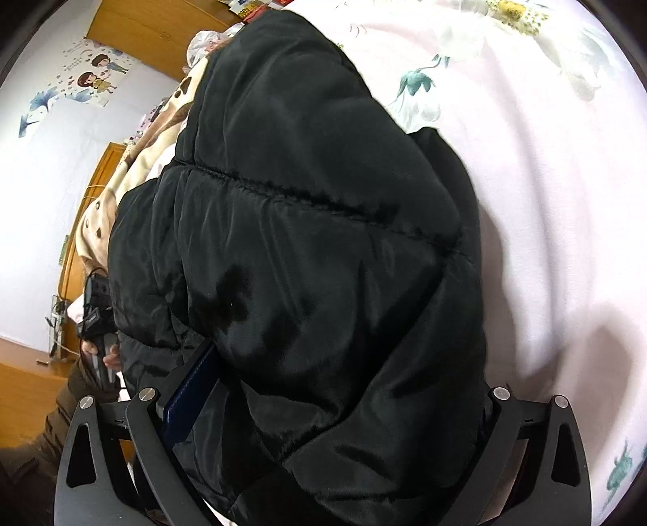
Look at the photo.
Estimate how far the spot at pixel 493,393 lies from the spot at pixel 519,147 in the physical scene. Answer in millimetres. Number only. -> 103
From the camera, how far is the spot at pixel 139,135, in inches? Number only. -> 48.2
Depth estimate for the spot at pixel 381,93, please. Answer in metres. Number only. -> 0.145
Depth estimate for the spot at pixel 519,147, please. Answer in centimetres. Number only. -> 7.5
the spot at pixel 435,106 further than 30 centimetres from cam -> No
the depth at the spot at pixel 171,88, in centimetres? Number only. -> 154.4
